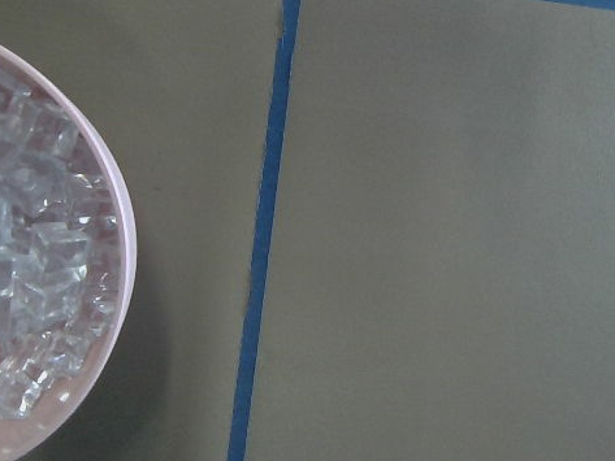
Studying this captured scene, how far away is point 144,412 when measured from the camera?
362 mm

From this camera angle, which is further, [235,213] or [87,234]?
[235,213]

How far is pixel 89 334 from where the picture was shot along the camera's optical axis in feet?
0.996

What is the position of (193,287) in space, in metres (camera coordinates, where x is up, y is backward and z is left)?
(-0.033, -0.354, 0.066)

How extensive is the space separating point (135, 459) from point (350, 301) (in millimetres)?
157

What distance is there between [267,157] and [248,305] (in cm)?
8.7

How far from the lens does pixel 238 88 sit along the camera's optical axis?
1.122 ft

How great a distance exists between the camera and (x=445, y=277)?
1.152ft

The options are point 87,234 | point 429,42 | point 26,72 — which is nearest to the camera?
point 26,72

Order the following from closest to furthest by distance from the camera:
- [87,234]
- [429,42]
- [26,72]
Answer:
1. [26,72]
2. [87,234]
3. [429,42]

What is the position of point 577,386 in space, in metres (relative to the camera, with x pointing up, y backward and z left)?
(-0.093, -0.356, -0.162)

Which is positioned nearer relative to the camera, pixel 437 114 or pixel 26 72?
pixel 26 72

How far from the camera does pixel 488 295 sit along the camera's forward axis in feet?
1.154

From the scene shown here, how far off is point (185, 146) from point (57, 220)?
0.275ft

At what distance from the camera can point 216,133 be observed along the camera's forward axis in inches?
13.58

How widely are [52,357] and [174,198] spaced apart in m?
0.105

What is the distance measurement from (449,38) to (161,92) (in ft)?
0.547

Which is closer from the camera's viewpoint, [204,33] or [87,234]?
[87,234]

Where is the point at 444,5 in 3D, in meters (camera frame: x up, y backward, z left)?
(0.128, -0.335, -0.078)

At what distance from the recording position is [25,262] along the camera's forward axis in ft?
0.976

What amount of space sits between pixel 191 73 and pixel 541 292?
240 millimetres

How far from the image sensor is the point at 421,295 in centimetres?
35.2

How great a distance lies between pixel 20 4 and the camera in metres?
0.340
